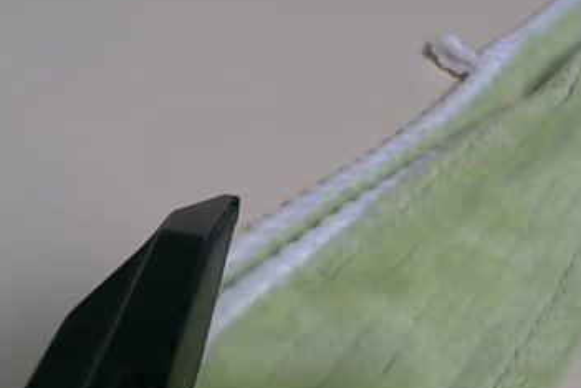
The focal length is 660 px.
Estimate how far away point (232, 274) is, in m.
0.221
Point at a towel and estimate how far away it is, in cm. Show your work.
Pixel: (482, 264)
Edges: (282, 208), (558, 382)
Span in pixels = sqrt((558 - 282)**2 + (382 - 208)**2) = 326 px
True span ~ 12.1 cm
Depth = focal length * true span / span in pixels = 660 * 12.1 / 326 = 24.5 cm
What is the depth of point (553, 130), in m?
0.298
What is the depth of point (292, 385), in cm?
20.9
